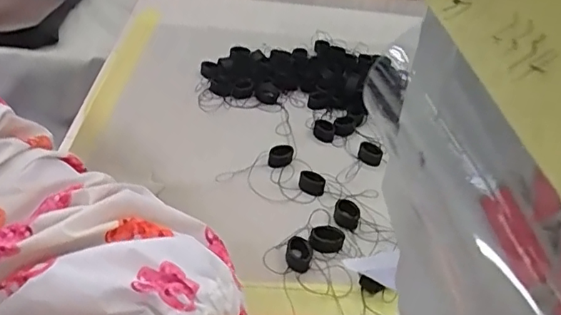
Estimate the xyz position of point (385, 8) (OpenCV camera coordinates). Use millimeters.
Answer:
(132, -188, 674)

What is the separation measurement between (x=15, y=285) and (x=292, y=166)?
0.688 ft

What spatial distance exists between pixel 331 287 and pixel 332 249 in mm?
29

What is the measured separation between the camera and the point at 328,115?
1.453ft

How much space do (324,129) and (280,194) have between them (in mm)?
84

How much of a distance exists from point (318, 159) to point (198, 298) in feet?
0.693

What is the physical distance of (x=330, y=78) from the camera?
487 mm

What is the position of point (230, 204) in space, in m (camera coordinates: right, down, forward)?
(-0.033, 0.031, 0.356)

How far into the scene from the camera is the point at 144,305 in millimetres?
207

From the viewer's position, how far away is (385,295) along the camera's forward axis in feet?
0.978

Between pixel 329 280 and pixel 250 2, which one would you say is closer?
pixel 329 280

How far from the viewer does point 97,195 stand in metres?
0.237

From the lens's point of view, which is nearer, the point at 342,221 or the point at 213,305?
the point at 213,305

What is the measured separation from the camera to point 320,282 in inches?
11.99

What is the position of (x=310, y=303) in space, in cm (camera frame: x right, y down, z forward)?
(1.6, 7.9, 29.0)

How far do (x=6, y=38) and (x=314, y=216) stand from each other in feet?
1.761

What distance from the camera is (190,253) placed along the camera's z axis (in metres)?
0.229

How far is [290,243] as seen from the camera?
0.317 meters

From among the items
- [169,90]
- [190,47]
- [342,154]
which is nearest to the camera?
[342,154]

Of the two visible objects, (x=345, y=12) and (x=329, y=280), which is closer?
(x=329, y=280)

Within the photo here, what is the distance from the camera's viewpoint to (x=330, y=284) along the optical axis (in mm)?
304

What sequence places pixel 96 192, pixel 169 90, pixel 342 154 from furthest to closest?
pixel 169 90 → pixel 342 154 → pixel 96 192

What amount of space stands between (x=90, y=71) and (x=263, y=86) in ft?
0.953
